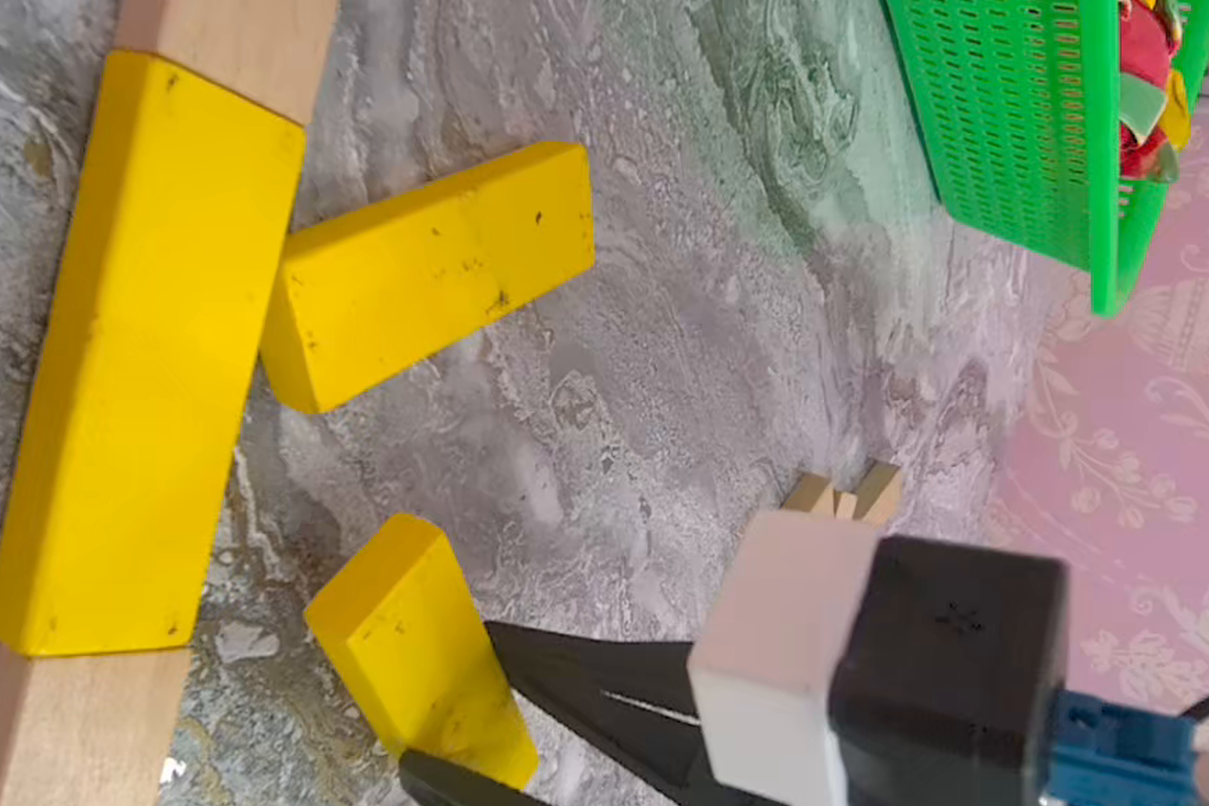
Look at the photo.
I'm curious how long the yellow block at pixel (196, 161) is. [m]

It's about 0.090 m long.

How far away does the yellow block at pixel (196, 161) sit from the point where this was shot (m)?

Its depth is about 0.152 m.

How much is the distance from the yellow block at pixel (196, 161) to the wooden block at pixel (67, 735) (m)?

About 0.092 m, straight-line.

